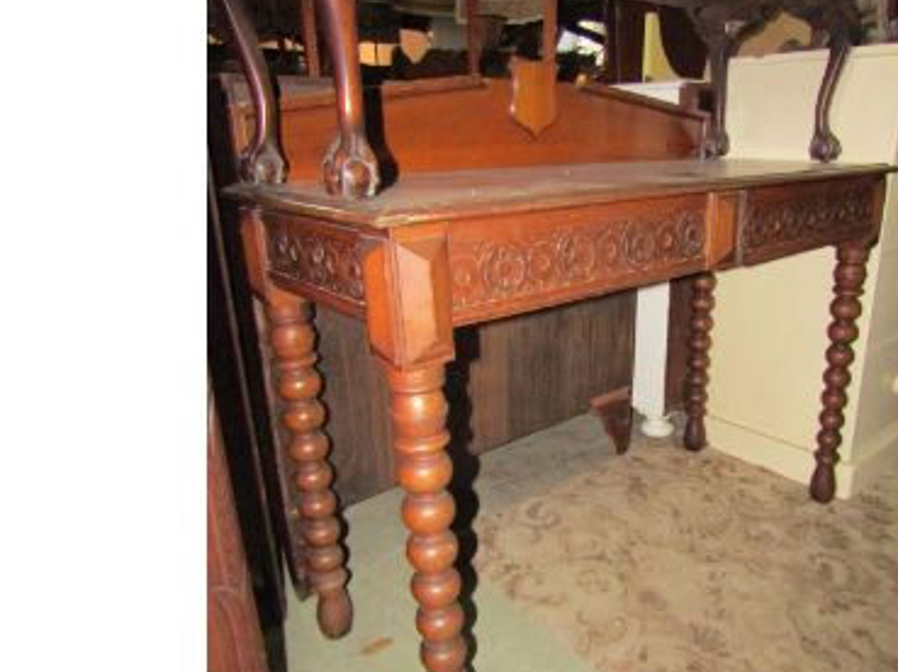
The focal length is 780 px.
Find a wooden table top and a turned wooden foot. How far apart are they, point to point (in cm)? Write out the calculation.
Wooden table top: pixel (536, 188), depth ≈ 114.9 cm
Turned wooden foot: pixel (431, 558), depth ≈ 112.5 cm
Offset in the image plane ≈ 55.9 cm
Depth offset = 114.9 - 112.5 = 2.4 cm
Distance = √(offset in the image plane² + depth offset²) = √(55.9² + 2.4²) = 56.0 cm
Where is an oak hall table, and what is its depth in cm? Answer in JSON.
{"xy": [502, 276], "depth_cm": 107.3}
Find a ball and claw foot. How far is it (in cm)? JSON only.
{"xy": [351, 169], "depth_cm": 104.0}
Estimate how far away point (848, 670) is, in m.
1.437
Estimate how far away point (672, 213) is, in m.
1.278
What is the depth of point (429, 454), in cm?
108.0
